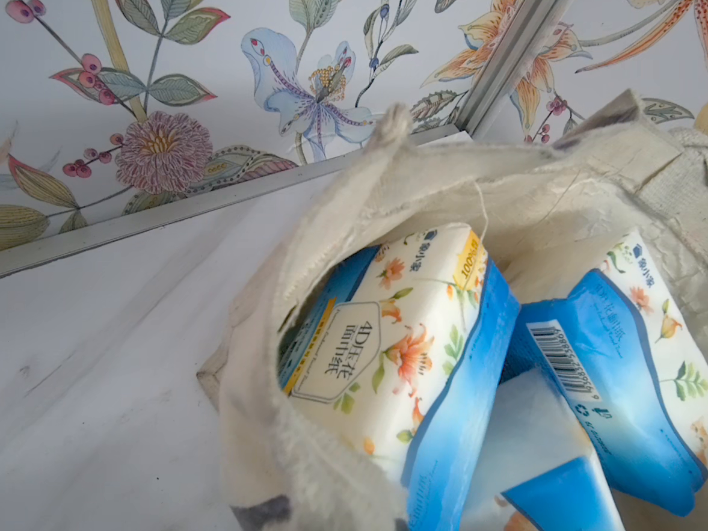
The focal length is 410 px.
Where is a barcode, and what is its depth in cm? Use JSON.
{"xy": [548, 335], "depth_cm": 19.0}
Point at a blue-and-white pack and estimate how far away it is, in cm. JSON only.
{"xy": [601, 331], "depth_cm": 18.8}
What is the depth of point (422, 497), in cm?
11.5
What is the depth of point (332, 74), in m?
0.43
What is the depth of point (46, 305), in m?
0.32
